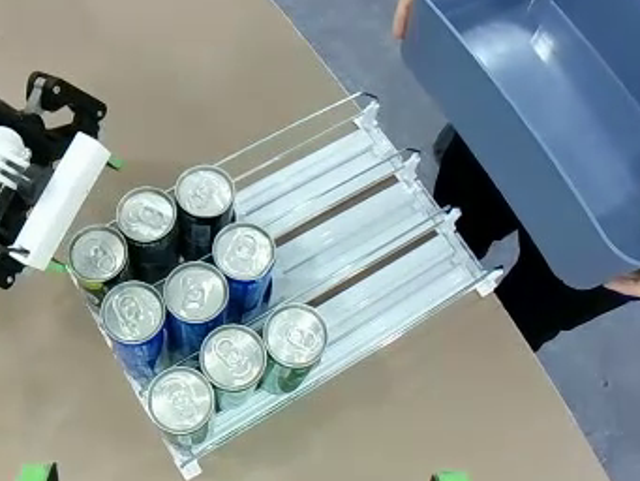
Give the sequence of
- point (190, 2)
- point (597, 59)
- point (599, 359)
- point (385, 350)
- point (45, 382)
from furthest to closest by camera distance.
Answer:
point (599, 359)
point (190, 2)
point (385, 350)
point (45, 382)
point (597, 59)

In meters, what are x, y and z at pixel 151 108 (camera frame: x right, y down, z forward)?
(-0.190, -0.154, 0.746)

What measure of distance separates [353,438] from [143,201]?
30.1 cm

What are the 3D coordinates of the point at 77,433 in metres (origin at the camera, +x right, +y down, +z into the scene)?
(-0.230, 0.184, 0.597)

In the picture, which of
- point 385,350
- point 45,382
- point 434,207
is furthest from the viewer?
point 434,207

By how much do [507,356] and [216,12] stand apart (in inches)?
21.08

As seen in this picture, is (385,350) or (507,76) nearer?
(507,76)

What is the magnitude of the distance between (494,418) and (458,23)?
0.387 m

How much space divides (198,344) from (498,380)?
32.0cm

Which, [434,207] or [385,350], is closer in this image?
[385,350]

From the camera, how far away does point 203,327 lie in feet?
1.722

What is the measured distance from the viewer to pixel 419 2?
490mm

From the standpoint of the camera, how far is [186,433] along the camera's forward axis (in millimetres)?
481

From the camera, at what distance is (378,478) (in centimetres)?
62.5

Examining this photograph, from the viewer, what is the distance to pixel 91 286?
545 millimetres

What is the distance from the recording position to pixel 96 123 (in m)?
0.456

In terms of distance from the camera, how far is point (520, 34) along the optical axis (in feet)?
1.954

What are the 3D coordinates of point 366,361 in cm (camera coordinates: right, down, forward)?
(4.8, 12.0, 66.8)

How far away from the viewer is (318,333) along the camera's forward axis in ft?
1.717

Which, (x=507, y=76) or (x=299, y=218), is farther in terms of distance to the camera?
(x=299, y=218)

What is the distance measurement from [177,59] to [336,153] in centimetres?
22.4

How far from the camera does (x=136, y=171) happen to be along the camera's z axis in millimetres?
712

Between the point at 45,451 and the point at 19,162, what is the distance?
1.185 feet
